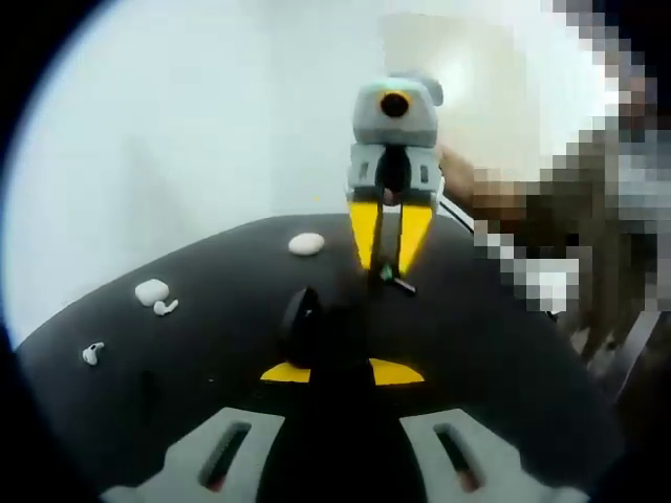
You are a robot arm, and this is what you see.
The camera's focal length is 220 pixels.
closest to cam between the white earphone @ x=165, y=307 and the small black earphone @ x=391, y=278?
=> Looks like the small black earphone.
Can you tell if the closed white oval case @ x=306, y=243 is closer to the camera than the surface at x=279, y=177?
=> Yes
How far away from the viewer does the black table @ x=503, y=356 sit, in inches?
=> Somewhere near 4.1 in.
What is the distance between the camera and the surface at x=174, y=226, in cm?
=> It's 45.7 cm away.
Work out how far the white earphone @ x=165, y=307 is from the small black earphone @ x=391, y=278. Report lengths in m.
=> Around 0.228 m, point to point.
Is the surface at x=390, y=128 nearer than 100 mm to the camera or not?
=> No
